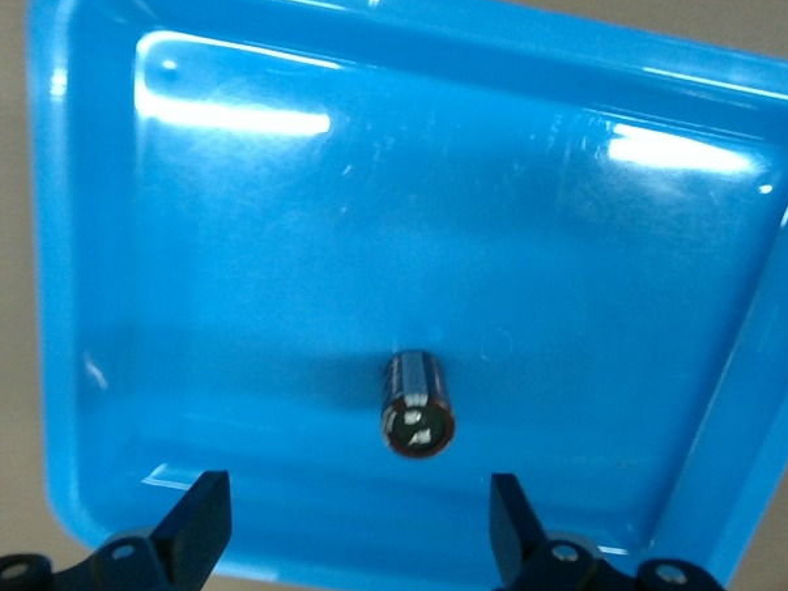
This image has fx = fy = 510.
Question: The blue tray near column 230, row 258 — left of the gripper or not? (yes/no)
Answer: yes

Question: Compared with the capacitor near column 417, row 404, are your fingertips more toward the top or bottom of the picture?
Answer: bottom

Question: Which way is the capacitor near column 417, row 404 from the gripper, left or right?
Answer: right

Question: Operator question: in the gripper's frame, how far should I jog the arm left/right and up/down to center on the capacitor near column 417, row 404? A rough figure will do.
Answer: right: 1 in and up: 1 in

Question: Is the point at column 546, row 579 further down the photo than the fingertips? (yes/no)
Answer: yes

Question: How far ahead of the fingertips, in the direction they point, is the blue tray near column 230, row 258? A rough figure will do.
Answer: 3 in

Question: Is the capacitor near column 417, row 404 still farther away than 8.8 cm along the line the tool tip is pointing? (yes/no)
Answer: no

